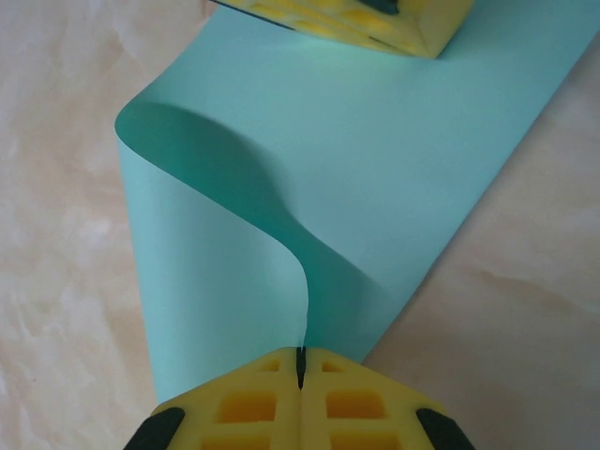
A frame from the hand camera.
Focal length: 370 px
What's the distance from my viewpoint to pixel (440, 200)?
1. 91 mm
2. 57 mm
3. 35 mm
1. 91 mm
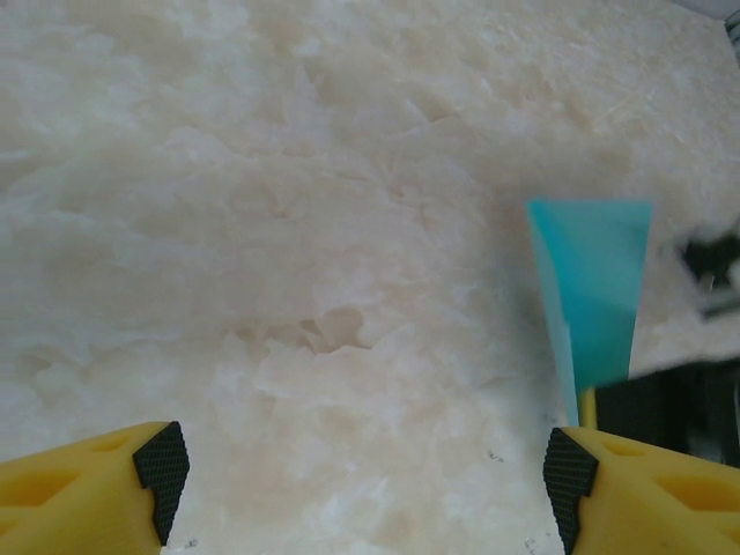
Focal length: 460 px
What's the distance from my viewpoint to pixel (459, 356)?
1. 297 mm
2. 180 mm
1. 297 mm
